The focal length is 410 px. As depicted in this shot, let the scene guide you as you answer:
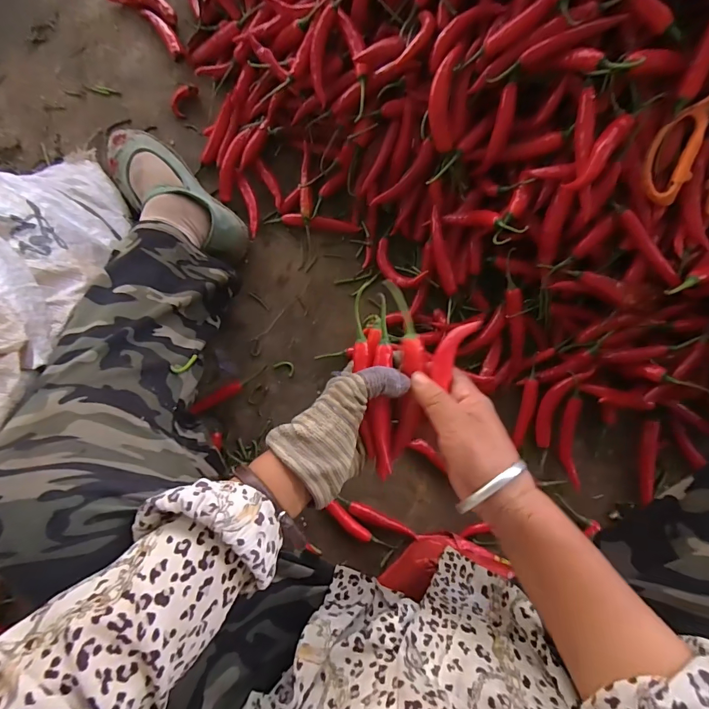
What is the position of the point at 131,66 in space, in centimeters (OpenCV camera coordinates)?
(-30.2, -39.0, 54.6)

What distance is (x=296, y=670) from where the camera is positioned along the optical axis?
28.8cm

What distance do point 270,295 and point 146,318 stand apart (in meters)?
0.19

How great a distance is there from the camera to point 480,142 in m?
0.41

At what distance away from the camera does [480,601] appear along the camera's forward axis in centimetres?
35.7

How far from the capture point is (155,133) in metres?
0.54

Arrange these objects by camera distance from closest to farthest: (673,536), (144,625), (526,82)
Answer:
(144,625)
(673,536)
(526,82)

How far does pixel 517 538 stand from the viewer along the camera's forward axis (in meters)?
0.27

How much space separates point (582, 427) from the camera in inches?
18.89

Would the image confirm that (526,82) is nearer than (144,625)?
No

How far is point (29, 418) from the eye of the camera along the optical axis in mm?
271

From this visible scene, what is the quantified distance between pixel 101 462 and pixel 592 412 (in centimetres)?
49.0

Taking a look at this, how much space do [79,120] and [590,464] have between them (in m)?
0.79

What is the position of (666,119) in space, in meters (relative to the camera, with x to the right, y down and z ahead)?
(0.282, -0.212, 0.361)

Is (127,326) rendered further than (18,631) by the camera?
Yes

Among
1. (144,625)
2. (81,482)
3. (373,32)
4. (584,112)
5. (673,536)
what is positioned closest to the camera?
(144,625)

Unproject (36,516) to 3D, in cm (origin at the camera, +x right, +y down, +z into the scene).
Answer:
(-18.4, 9.3, 24.3)

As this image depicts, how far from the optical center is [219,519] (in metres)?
0.25

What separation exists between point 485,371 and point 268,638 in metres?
0.34

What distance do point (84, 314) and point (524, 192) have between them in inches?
16.88

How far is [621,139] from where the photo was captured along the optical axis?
35.5cm

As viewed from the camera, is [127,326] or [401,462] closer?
[127,326]

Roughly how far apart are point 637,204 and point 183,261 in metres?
0.45
